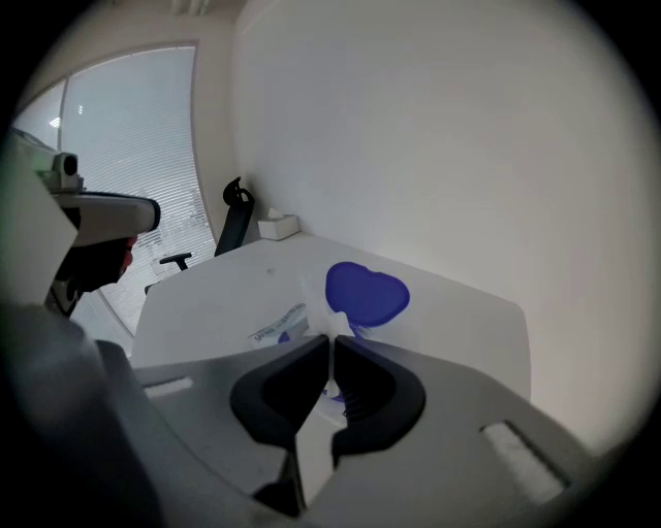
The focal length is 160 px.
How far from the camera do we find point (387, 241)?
381 mm

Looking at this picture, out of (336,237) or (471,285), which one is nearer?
(471,285)

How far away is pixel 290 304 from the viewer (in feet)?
0.87

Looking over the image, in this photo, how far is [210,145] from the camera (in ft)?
2.60

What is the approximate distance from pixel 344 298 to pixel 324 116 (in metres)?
0.46

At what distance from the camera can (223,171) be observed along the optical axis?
91.6cm

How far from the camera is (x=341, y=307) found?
0.19 meters

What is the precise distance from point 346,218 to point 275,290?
278mm

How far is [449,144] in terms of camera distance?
196 millimetres

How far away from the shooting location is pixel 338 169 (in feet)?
1.27

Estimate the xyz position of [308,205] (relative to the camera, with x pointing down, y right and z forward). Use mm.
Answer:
(-192, -90, 536)

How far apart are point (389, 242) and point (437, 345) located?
0.844 feet

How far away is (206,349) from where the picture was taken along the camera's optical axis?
17.4 cm

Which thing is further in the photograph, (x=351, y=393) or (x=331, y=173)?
(x=331, y=173)

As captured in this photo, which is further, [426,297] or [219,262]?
[219,262]

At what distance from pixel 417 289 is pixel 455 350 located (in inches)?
5.51

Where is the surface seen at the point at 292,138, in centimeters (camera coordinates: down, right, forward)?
(-41.8, -14.0, 45.1)

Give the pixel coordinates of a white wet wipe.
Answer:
(337, 325)
